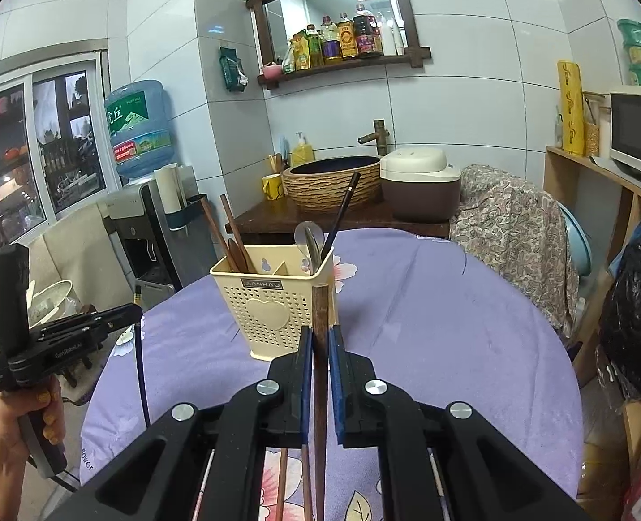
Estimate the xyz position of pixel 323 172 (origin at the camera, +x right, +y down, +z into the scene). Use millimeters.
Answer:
(13, -368, 1110)

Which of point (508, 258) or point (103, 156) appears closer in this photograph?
point (508, 258)

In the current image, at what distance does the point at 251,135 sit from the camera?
3.655 ft

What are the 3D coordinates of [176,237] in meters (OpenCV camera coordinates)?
(-0.561, -0.091, 0.970)

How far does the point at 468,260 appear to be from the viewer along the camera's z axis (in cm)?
50.5

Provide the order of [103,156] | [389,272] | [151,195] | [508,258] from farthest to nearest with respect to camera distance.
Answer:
[103,156] > [151,195] > [508,258] > [389,272]

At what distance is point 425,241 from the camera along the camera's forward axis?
0.598 metres

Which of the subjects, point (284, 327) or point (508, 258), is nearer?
point (284, 327)

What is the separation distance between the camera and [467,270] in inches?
18.77

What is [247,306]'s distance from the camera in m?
0.327

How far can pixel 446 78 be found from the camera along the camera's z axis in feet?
2.784

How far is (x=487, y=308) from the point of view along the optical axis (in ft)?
1.253

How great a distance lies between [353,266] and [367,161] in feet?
2.092

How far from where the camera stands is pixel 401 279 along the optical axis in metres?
0.495

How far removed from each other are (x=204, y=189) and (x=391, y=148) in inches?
32.07

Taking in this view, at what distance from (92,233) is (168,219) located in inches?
16.58

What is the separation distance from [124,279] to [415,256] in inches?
47.85

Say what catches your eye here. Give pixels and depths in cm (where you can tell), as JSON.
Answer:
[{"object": "cloth-covered chair", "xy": [512, 235], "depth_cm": 62.3}, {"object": "cream perforated utensil holder", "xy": [277, 309], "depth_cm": 31.1}, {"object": "water dispenser", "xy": [140, 226]}, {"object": "brown wooden chopstick", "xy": [319, 356]}, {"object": "black chopstick", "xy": [342, 213], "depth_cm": 31.0}]
